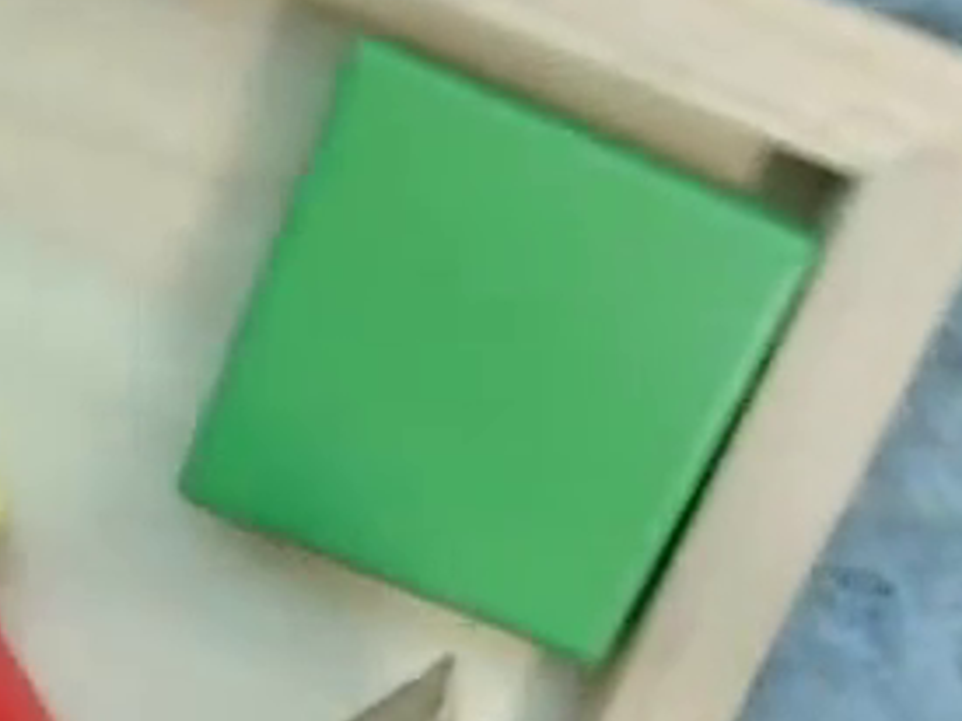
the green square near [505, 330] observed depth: 11.2 centimetres
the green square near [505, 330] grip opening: 3.5 centimetres
